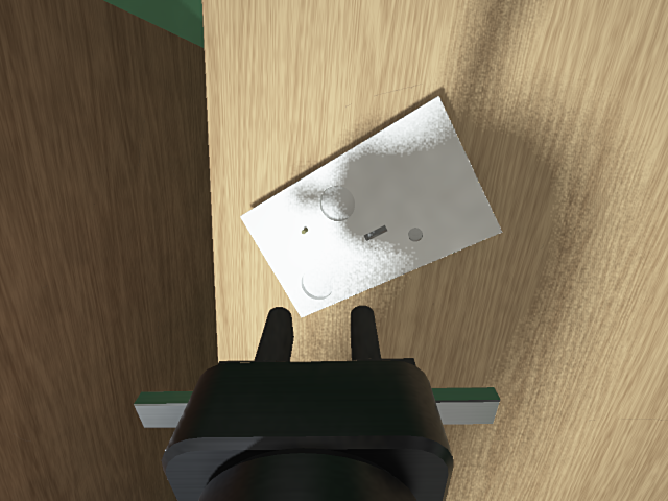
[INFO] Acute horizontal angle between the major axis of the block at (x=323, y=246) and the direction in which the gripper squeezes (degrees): 28 degrees
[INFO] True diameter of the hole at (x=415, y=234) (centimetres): 1.3 centimetres
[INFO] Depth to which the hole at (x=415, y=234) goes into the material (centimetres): 0.5 centimetres
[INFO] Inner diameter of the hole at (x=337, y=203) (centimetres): 3.3 centimetres
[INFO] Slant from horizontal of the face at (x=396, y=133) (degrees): 0 degrees
